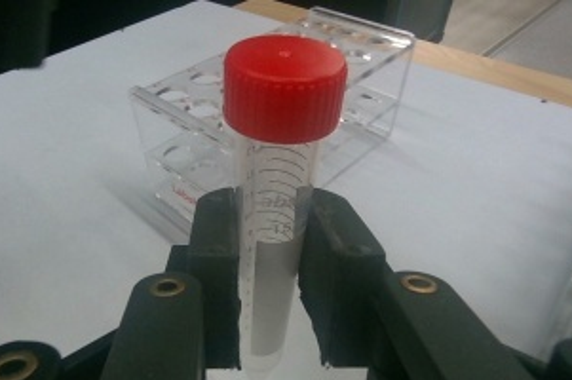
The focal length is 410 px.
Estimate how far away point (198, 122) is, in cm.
19.1
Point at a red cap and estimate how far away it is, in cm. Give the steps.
Position in the image: (286, 71)
Edges: (225, 89), (344, 89)
Size in pixels = 344 - 225 = 119 px
Real size ≈ 1.8 cm
Distance = focal length * real size / size in pixels = 410 * 1.8 / 119 = 6.2 cm
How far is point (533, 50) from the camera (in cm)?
197.3
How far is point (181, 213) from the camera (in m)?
0.251
